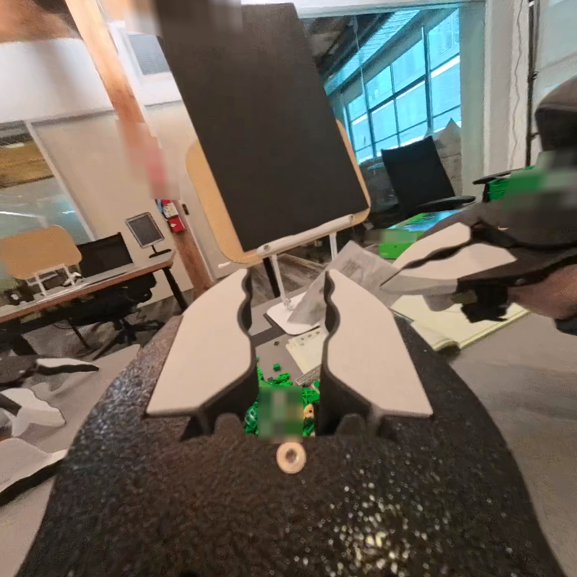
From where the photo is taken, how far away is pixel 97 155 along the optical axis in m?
2.98

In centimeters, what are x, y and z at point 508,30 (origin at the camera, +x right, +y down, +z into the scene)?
(270.1, -317.5, 297.9)

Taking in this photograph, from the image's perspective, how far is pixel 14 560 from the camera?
7.87 inches

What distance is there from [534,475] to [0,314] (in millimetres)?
2197

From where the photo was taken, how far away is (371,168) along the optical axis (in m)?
4.10

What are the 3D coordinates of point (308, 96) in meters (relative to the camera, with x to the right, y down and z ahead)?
(0.041, -0.390, 0.493)

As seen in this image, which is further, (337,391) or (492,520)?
(337,391)

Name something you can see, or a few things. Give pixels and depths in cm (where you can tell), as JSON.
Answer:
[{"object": "bag", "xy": [359, 266], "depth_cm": 19.4}, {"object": "open instruction booklet", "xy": [453, 325], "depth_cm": 36.1}, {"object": "green box", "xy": [402, 237]}, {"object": "dark tablet", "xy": [265, 140], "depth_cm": 46.2}]

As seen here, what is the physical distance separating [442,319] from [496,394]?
148 millimetres

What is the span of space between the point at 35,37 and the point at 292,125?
3985mm

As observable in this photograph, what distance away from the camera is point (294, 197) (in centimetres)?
47.2

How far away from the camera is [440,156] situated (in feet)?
12.01

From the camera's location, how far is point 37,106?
8.736ft

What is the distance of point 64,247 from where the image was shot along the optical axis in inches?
55.83

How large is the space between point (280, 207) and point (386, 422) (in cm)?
44.6

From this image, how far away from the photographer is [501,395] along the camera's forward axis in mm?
248

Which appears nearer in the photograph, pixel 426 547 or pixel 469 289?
pixel 426 547
